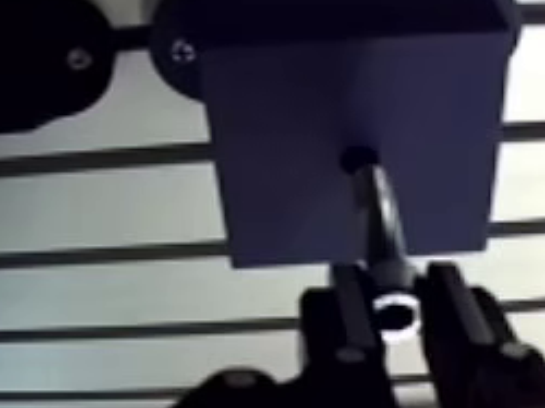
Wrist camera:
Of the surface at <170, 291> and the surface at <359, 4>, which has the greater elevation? surface at <359, 4>
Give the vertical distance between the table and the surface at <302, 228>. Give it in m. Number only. 0.070
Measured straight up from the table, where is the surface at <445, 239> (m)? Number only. 0.070
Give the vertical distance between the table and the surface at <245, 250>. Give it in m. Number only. 0.071
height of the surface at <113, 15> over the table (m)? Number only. 0.000
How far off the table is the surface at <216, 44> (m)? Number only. 0.067
